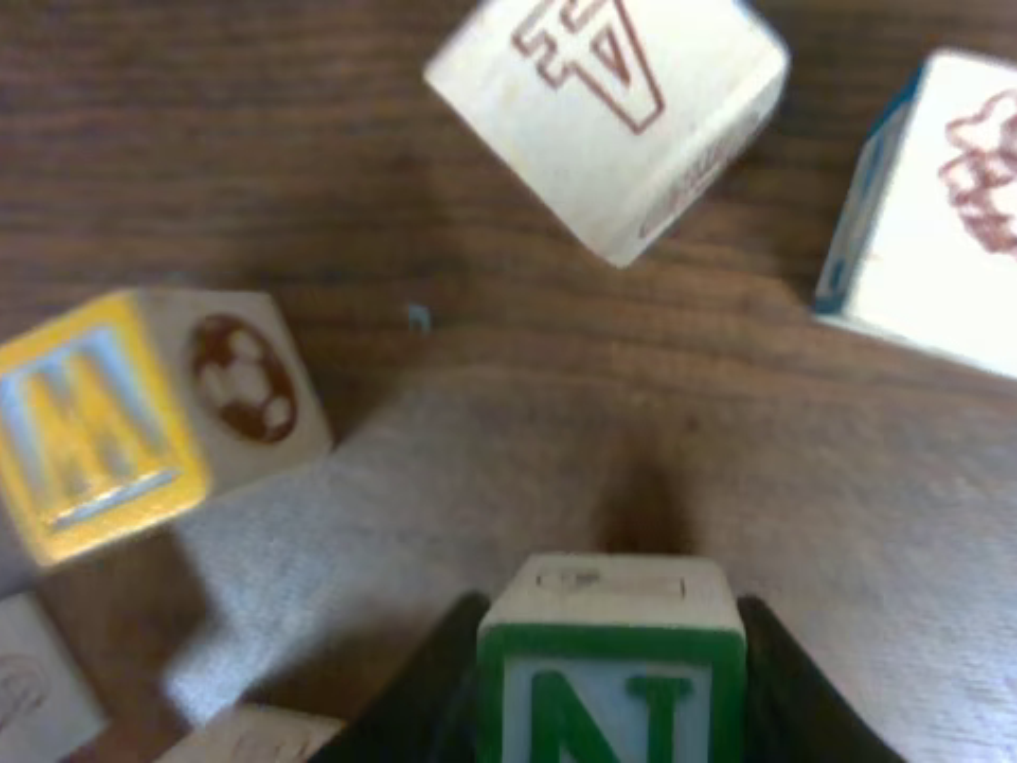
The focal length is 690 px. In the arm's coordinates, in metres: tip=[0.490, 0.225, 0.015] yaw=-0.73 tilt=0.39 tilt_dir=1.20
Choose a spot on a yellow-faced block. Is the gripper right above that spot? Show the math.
Yellow-faced block: pixel (138, 405)
Where the gripper would land: (604, 631)
Error right in the picture ≈ -0.060 m
Error up in the picture ≈ 0.031 m
Picture right, in the arm's axes = (cos(yaw), sin(yaw)) = (cos(-0.73), sin(-0.73)) = (0.745, -0.667)
Picture up, in the arm's axes = (-sin(yaw), cos(yaw)) = (0.667, 0.745)
Move = error right × picture right + error up × picture up = -0.060 × (0.745, -0.667) + 0.031 × (0.667, 0.745) = (-0.024, 0.063) m
New position = tip + move = (0.490, 0.225) + (-0.024, 0.063) = (0.466, 0.288) m
Length of the move = √((-0.024)² + 0.063²) = 0.067 m
Lined up (within 0.02 m)? 0.067 ≥ 0.02, so no
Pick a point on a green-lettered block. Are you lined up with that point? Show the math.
Green-lettered block: pixel (609, 643)
Where the gripper would land: (604, 631)
Error right in the picture ≈ 0.005 m
Error up in the picture ≈ 0.008 m
Picture right, in the arm's axes = (cos(yaw), sin(yaw)) = (cos(-0.73), sin(-0.73)) = (0.745, -0.667)
Picture up, in the arm's axes = (-sin(yaw), cos(yaw)) = (0.667, 0.745)
Move = error right × picture right + error up × picture up = 0.005 × (0.745, -0.667) + 0.008 × (0.667, 0.745) = (0.009, 0.003) m
New position = tip + move = (0.490, 0.225) + (0.009, 0.003) = (0.499, 0.228) m
Length of the move = √(0.009² + 0.003²) = 0.009 m
Lined up (within 0.02 m)? 0.009 < 0.02, so yes
